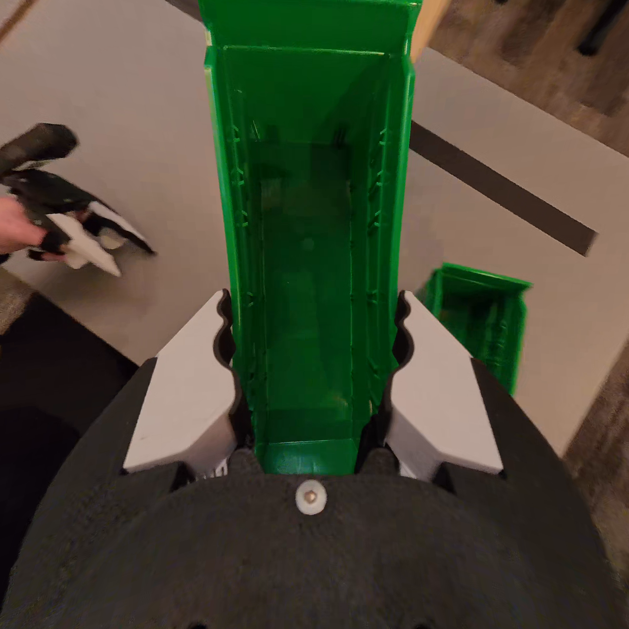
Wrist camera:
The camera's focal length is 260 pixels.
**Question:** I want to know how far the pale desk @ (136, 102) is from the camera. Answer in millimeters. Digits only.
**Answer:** 484

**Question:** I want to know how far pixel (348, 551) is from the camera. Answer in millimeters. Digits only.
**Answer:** 43

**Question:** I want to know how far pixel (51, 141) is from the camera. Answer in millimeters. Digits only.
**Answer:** 308

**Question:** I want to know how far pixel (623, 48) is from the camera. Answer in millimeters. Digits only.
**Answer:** 1193

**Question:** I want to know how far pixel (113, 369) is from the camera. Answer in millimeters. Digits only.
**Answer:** 456

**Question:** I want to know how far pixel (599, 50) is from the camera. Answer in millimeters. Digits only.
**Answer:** 1197

